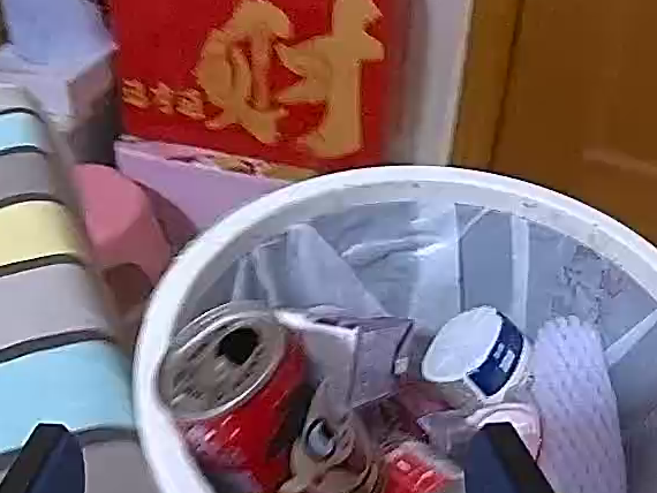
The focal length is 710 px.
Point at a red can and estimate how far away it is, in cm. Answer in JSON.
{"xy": [240, 385], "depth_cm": 20.7}
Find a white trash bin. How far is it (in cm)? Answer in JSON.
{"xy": [418, 239], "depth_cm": 35.5}
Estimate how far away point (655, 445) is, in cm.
26.9
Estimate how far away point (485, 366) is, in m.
0.314
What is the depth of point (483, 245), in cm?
35.1
